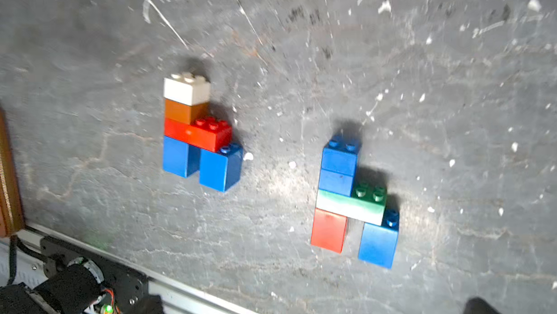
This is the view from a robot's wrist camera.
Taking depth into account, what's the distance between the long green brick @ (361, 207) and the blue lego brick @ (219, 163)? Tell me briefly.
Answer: ~14.9 centimetres
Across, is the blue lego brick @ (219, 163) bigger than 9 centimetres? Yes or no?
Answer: no
